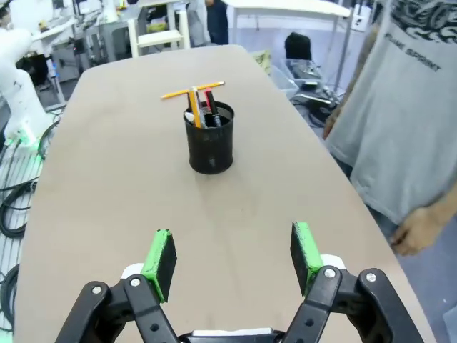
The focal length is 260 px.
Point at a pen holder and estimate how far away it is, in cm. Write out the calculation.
Pixel: (210, 144)
Opposite edges: (208, 109), (208, 174)
Apparent size = 174 - 109 = 65 px
True size: about 11.0 cm
Distance from the camera = focal length * true size / apparent size = 260 * 11.0 / 65 = 44.0 cm
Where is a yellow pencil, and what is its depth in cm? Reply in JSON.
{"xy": [223, 82], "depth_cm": 67.2}
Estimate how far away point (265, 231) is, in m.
0.370
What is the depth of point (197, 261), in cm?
33.8
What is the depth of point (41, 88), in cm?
248.1
